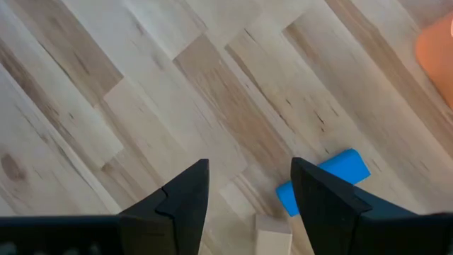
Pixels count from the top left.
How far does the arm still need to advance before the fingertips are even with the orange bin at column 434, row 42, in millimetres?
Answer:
88 mm
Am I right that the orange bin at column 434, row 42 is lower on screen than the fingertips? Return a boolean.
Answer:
false
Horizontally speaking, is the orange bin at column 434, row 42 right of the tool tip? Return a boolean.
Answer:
true
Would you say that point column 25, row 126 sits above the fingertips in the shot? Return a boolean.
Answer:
true
